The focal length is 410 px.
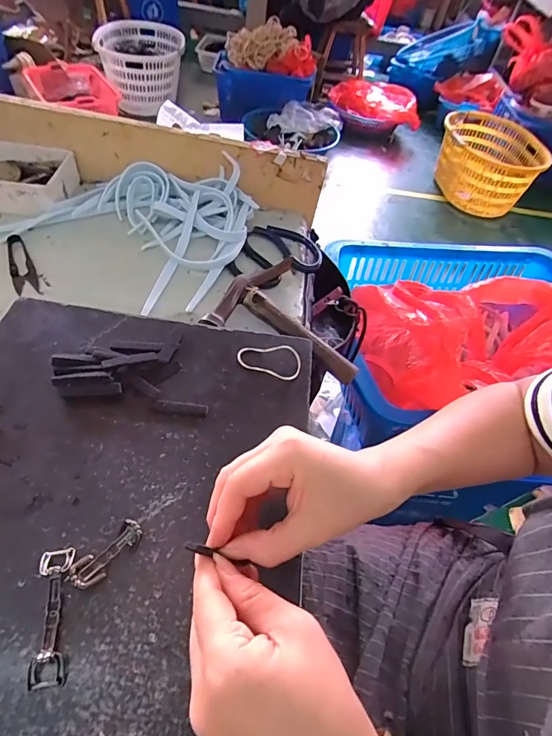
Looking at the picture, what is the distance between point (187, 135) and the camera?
538 millimetres

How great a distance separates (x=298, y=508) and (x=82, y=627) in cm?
15.3

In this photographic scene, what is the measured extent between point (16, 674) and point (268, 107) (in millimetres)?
2571

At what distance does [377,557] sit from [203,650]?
0.856 feet

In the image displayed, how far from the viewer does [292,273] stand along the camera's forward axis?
0.53 m

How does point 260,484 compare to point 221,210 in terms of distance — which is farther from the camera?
point 221,210

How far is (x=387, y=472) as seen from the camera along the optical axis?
0.877 feet

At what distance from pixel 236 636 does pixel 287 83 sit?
272.3cm

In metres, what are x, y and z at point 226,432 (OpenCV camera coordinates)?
(-0.042, 0.054, 0.347)

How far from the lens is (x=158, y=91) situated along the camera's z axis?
2.34m

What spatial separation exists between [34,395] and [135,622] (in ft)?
0.64

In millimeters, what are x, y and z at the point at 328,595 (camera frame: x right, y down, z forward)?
(48, 207, 381)

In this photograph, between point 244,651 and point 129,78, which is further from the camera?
point 129,78

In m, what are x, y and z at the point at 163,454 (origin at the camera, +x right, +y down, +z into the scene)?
(-0.090, 0.068, 0.329)

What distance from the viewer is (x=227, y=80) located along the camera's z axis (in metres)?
2.10

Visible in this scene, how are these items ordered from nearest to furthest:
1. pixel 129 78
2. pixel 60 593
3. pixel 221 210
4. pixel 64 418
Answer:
pixel 60 593 < pixel 64 418 < pixel 221 210 < pixel 129 78

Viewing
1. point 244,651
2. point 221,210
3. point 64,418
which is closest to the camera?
point 244,651

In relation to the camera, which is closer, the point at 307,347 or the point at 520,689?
the point at 520,689

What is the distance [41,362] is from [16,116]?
0.39 metres

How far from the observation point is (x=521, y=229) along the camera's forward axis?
2210 mm

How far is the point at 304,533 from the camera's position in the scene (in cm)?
24.0

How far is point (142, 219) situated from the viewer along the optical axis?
0.53 m

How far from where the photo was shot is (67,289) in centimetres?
46.4
